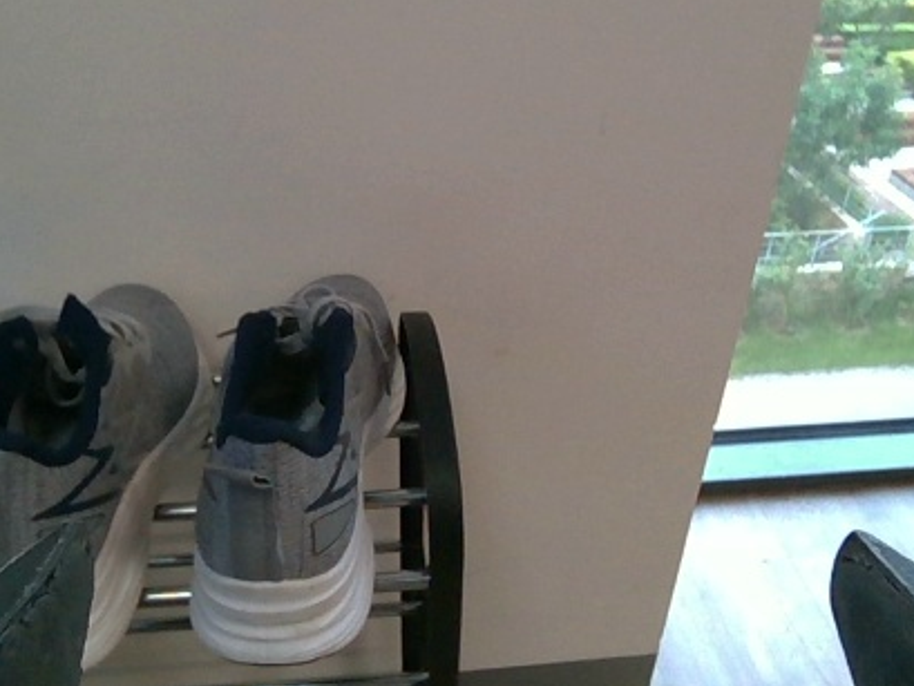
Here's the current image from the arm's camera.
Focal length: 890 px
gripper to the sneakers located at (x=56, y=445): go left or go right? Reply in plain English.

That's left.

How much further along its pointing direction must the tool tip go to reach the level of the sneakers located at (x=56, y=445)? Reply in plain English.

About 10.1 inches.

